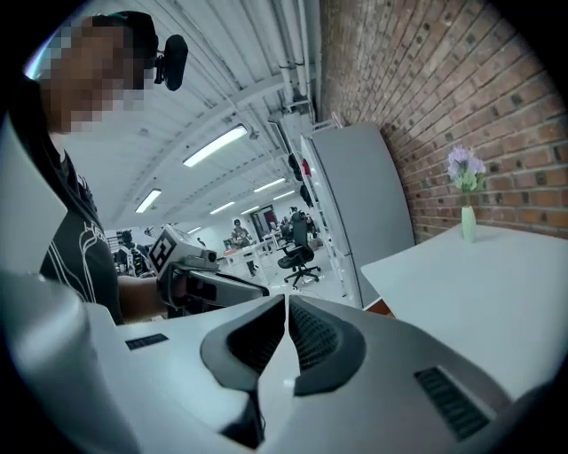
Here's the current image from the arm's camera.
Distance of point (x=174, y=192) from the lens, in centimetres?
315 centimetres
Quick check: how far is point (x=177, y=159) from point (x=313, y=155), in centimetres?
278 centimetres
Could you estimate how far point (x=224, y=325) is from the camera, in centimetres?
6 centimetres
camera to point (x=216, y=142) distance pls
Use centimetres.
179 centimetres
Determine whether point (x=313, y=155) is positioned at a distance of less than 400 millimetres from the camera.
No
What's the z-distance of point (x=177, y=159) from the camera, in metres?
2.08 metres
